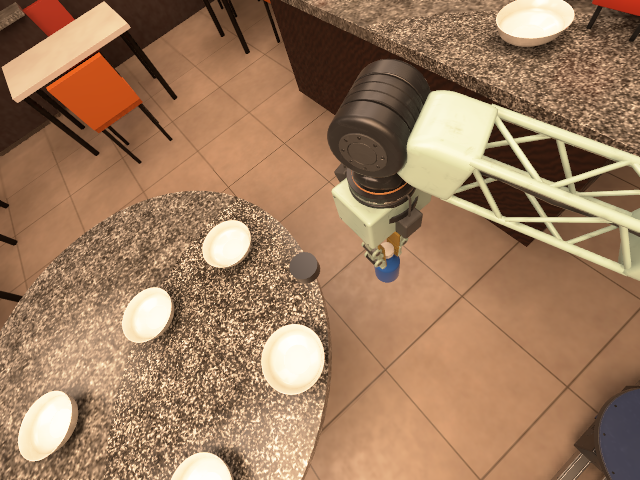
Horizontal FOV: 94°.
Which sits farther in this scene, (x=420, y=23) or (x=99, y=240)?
(x=420, y=23)

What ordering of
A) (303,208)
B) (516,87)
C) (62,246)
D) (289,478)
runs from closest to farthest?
(289,478) < (516,87) < (303,208) < (62,246)

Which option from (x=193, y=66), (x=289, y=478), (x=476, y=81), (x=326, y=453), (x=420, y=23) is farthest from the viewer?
(x=193, y=66)

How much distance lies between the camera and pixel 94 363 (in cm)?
101.1

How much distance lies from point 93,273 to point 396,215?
127.7cm

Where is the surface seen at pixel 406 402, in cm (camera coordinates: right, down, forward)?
(44.6, 83.8, 155.0)

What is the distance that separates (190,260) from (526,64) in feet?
4.833

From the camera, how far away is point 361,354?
1.697 metres

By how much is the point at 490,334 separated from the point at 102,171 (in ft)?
11.532

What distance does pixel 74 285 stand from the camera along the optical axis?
1178 mm

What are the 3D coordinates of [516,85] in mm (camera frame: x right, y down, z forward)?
(732, -576, 1120)

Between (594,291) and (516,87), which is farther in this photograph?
(594,291)

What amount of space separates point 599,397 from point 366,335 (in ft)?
3.592

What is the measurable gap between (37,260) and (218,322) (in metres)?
2.673

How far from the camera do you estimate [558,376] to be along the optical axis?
1.457 metres

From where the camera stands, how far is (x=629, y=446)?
111.3cm

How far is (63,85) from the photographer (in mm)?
2121

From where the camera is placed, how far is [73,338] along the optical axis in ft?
3.518

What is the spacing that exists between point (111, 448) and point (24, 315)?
68.9 centimetres

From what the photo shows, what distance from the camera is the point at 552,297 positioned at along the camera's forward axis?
5.278 ft

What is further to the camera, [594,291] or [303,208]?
[303,208]

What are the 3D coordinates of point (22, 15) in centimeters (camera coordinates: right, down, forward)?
(-281.8, -212.7, 284.9)

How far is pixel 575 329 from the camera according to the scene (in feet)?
5.001
